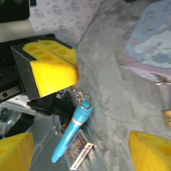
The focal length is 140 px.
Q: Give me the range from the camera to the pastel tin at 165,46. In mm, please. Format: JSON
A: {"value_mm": 209}
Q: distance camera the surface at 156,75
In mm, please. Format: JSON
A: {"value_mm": 223}
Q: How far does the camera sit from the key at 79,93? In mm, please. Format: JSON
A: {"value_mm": 130}
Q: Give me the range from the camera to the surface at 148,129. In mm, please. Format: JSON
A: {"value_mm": 261}
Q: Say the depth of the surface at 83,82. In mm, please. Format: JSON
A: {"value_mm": 523}
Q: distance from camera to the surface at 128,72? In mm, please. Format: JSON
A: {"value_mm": 357}
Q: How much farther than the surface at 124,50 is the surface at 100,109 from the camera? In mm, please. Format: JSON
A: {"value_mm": 111}
